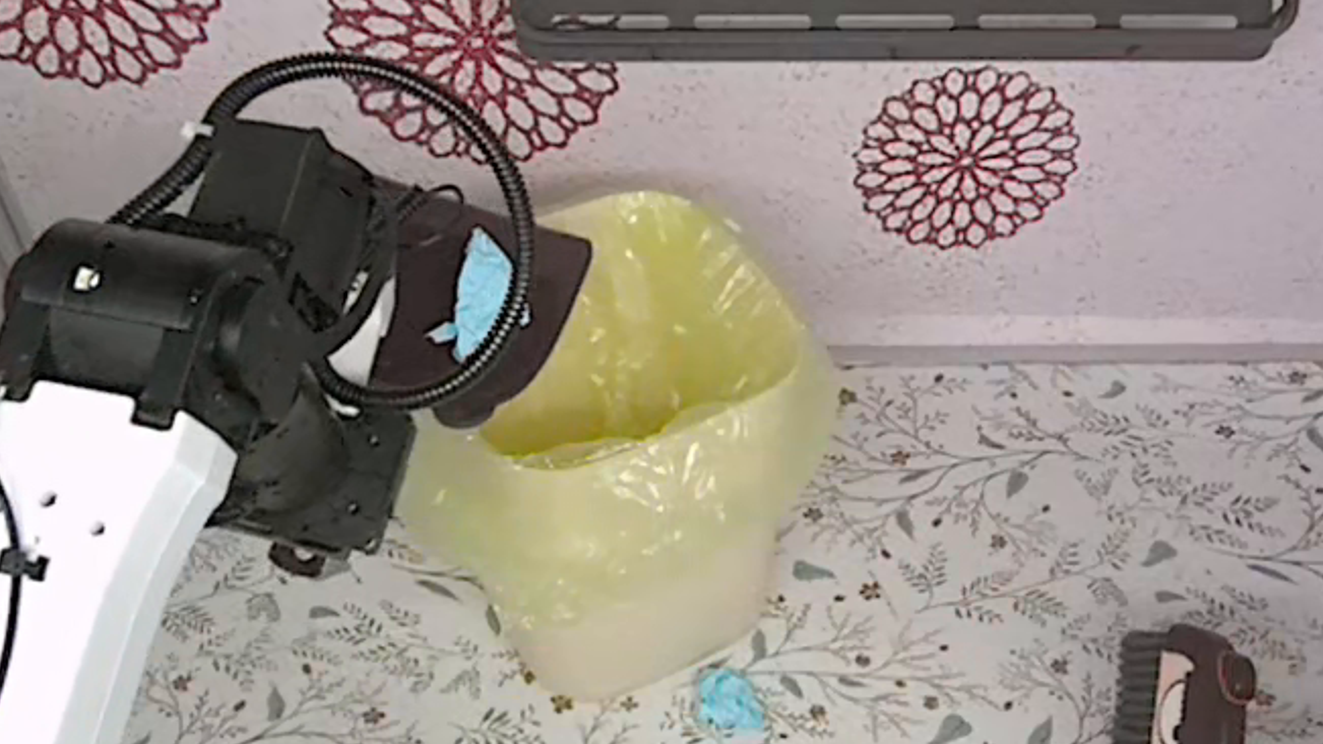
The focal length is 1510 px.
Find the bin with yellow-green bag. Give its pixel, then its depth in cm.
(635, 501), 81.2 cm
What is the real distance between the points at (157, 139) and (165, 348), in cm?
71.1
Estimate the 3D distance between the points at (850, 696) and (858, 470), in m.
0.207
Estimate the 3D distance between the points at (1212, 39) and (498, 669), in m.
0.622
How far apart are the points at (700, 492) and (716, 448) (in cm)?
2.6
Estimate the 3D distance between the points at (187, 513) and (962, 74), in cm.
76.4
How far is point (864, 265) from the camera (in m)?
1.226
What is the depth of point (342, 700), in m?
1.035
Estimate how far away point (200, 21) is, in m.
1.037
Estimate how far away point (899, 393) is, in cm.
122.1
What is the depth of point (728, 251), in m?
0.933
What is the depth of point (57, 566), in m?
0.458
